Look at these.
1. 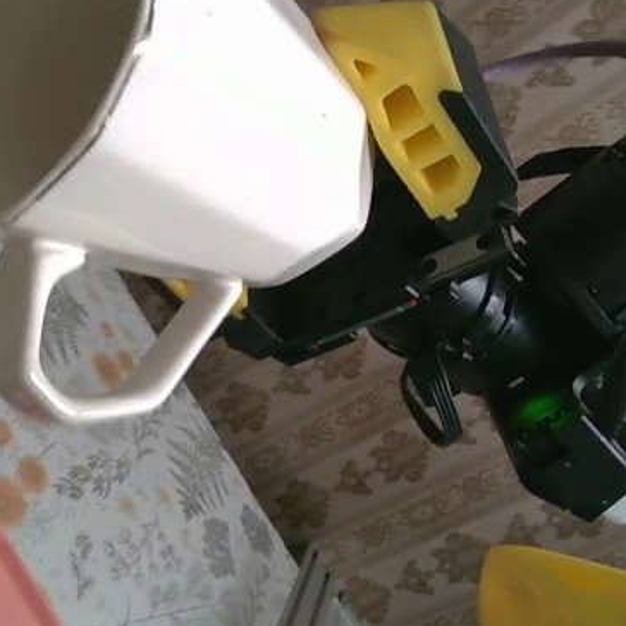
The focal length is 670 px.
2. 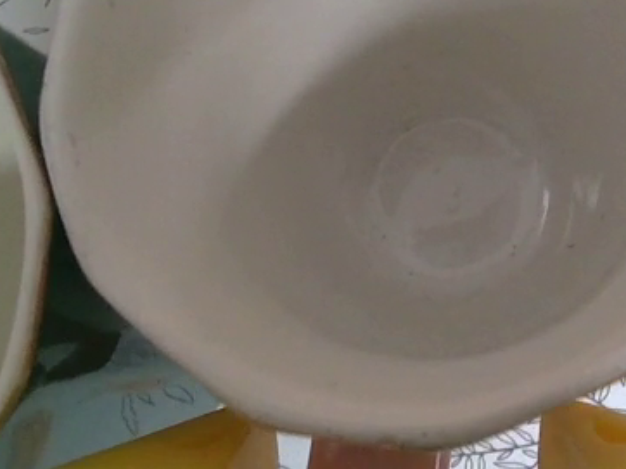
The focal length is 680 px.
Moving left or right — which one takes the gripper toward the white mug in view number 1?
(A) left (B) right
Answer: A
